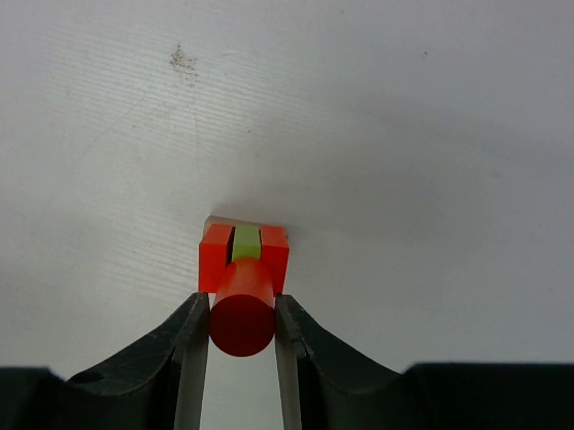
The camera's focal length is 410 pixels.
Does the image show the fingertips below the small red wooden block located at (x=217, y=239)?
Yes.
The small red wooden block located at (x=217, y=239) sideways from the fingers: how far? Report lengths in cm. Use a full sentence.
Laterally, the small red wooden block located at (x=217, y=239) lies away from the gripper tips by 1.1 cm to the left.
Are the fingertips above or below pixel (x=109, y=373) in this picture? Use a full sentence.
In the picture, the fingertips are above pixel (x=109, y=373).
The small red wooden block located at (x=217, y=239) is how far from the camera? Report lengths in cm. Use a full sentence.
From the lens, the small red wooden block located at (x=217, y=239) is about 19.5 cm away.
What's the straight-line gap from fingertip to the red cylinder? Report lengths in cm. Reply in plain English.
Straight-line range from the fingertips to the red cylinder: 0.9 cm.
